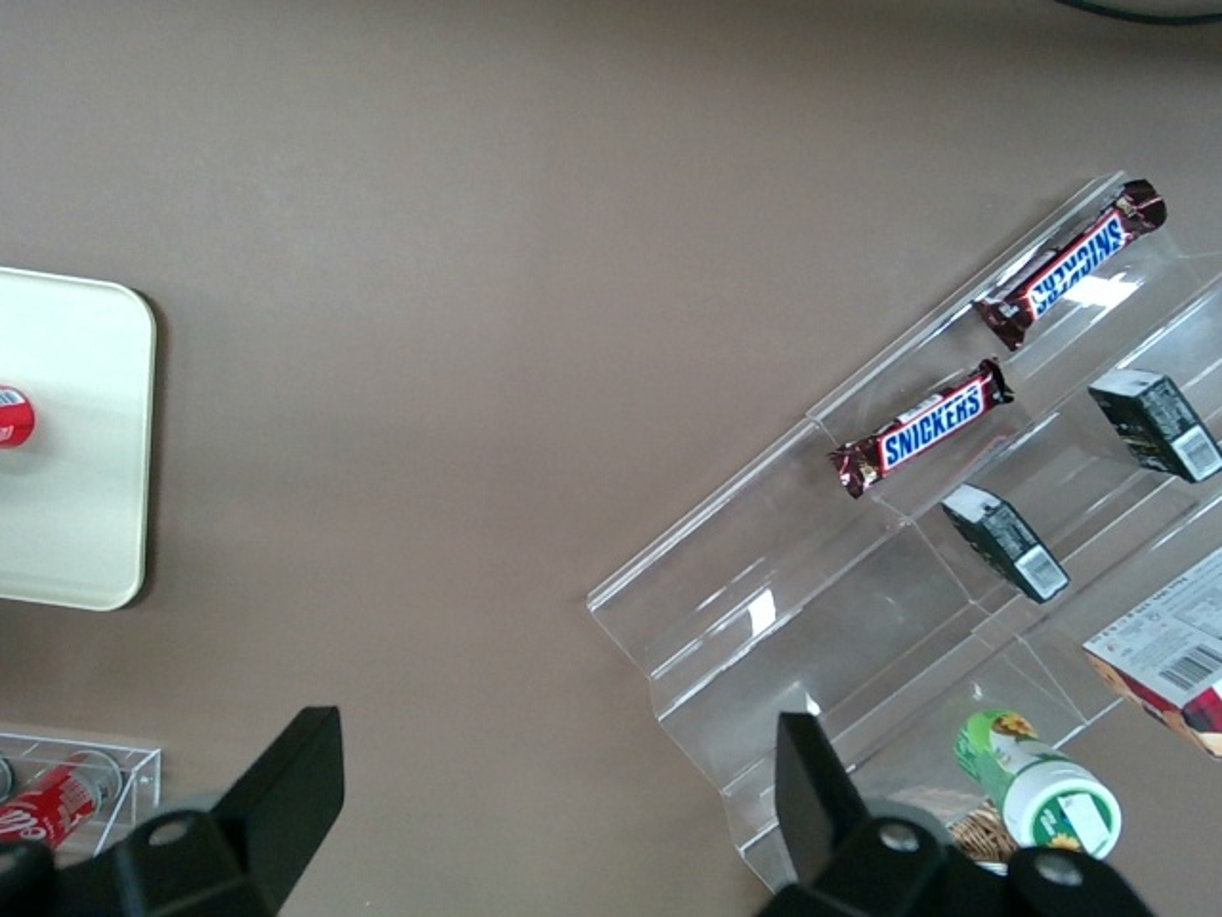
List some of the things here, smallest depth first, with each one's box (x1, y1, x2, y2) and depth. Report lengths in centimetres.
small black box: [941, 485, 1069, 604], 46.4 cm
brown candy bar: [829, 359, 1012, 499], 53.2 cm
clear plastic display rack: [588, 174, 1222, 888], 60.4 cm

